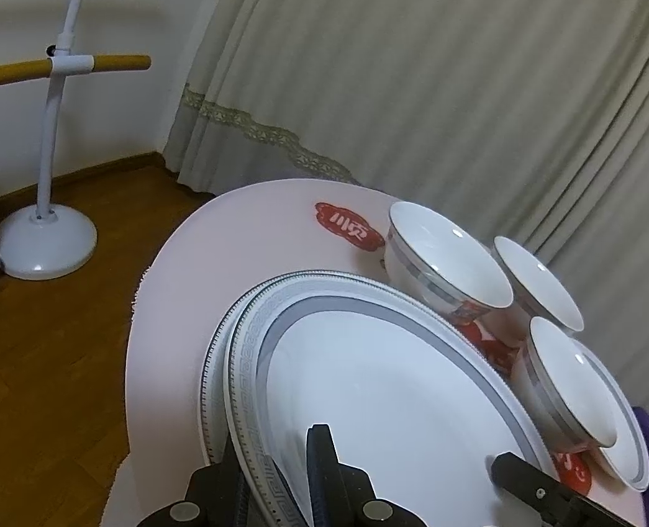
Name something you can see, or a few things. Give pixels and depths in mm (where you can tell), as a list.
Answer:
- large grey-rimmed white plate (387, 395): 179 mm
- round pink table (175, 302)

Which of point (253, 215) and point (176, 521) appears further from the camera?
point (253, 215)

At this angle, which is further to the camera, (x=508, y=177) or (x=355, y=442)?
(x=508, y=177)

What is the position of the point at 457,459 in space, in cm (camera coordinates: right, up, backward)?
(6.9, -9.3, -17.3)

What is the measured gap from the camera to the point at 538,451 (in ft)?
0.618

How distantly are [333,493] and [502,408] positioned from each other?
16.5 cm

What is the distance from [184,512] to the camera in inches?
2.52

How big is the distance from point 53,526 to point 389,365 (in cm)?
90.4

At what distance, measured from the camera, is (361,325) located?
0.193m

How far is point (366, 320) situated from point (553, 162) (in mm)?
1130

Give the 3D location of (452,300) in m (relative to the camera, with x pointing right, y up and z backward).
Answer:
(0.094, -0.024, -0.281)

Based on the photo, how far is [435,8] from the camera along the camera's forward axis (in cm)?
104.8

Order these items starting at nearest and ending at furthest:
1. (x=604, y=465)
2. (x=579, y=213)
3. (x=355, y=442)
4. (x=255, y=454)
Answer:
1. (x=255, y=454)
2. (x=355, y=442)
3. (x=604, y=465)
4. (x=579, y=213)

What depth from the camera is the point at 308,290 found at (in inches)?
6.80

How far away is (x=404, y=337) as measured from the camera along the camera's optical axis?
0.678ft

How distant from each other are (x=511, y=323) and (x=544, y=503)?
21.4 cm

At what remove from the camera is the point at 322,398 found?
6.14 inches

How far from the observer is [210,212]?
0.316 meters
